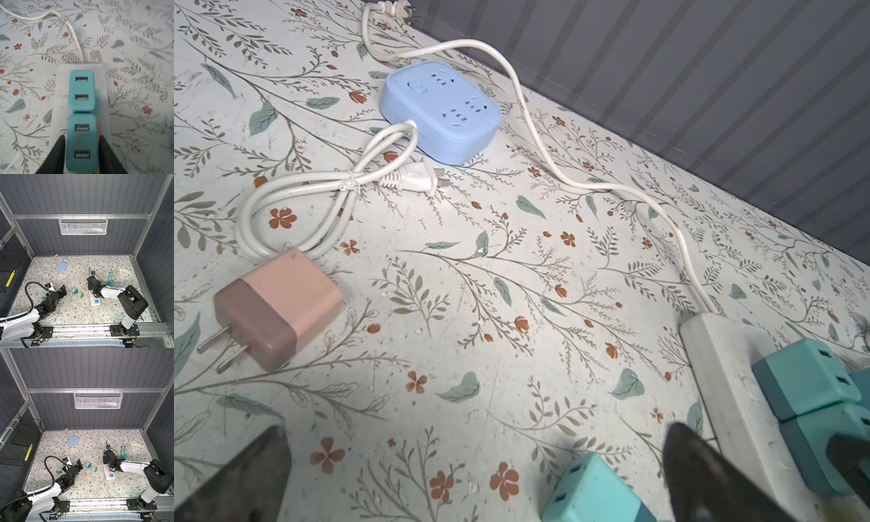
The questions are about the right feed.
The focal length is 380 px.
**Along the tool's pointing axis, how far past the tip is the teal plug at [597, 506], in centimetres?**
4.9 cm

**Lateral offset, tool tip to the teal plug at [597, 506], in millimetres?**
62 mm right

